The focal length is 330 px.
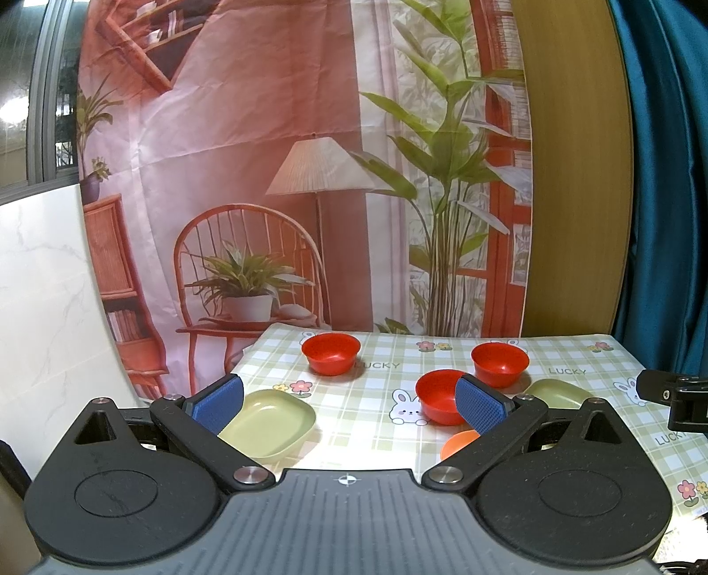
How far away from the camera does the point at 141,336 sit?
3.595ft

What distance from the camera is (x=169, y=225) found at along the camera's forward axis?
0.906m

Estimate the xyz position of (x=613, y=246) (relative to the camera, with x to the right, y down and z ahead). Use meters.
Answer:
(0.778, -0.143, 0.725)

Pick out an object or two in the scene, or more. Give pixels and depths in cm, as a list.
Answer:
- pale plate [270, 419]: 56.5 cm

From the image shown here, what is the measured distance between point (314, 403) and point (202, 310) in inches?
23.73

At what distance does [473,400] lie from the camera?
11.3cm

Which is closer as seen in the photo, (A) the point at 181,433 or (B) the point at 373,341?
(A) the point at 181,433

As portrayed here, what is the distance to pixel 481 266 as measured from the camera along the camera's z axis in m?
0.813

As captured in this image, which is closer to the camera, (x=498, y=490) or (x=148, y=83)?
(x=498, y=490)

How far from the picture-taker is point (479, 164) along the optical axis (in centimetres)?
70.7

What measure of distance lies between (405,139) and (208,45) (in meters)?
0.650

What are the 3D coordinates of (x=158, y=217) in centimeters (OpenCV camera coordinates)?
(-62.5, -24.9, 89.8)

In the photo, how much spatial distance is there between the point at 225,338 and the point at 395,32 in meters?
1.051

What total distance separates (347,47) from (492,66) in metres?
0.364

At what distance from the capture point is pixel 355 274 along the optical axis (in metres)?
0.900

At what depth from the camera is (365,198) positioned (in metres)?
0.800

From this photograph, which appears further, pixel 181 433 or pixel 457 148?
pixel 457 148

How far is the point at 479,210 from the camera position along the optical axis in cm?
75.5
